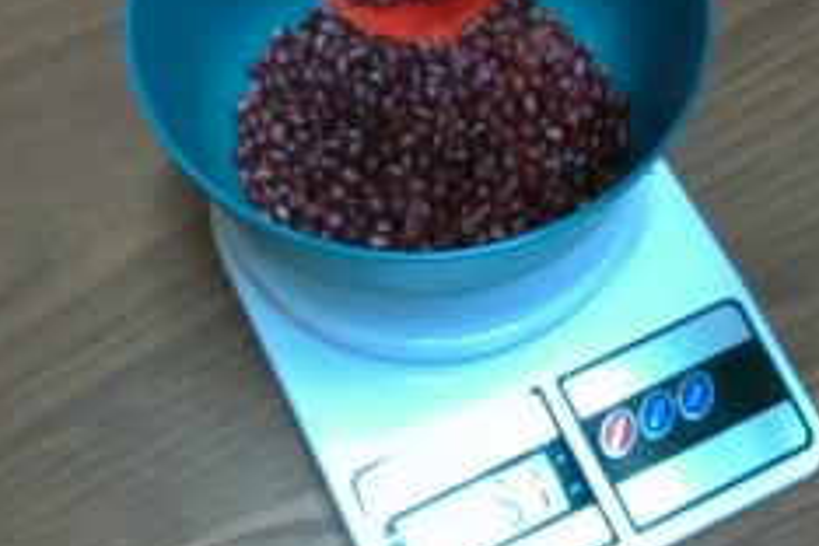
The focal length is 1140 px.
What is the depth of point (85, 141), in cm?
42.7
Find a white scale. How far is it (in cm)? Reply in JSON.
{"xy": [558, 418], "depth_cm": 36.5}
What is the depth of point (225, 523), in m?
0.373
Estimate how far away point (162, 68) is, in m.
0.332
